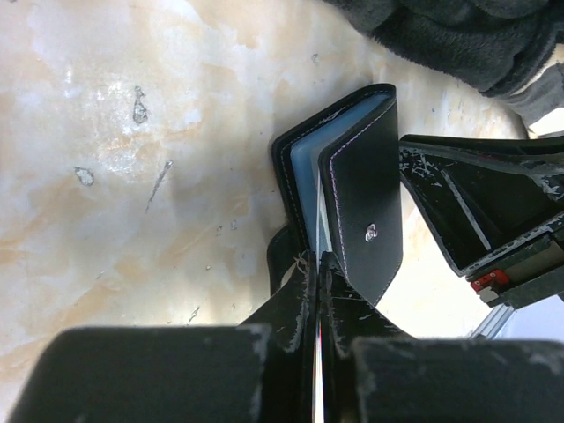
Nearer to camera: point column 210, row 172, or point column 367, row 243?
Point column 210, row 172
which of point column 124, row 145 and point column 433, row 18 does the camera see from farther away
Point column 433, row 18
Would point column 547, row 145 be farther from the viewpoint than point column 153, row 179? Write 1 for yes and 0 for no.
1
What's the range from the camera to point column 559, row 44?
Approximately 18.2 centimetres
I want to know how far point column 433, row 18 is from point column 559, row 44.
Approximately 8.1 centimetres
